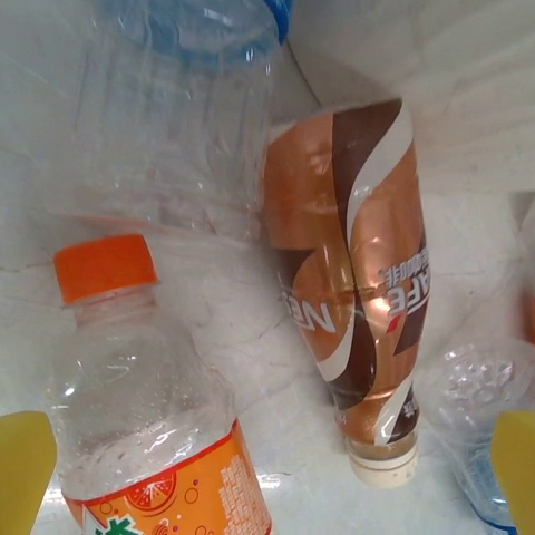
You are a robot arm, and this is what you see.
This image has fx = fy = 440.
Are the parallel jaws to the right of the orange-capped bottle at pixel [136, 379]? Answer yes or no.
yes
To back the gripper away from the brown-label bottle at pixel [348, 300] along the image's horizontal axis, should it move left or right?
left
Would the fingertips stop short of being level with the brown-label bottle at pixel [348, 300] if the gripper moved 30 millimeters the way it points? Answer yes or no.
yes
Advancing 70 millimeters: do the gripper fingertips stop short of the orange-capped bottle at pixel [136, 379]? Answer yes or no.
no
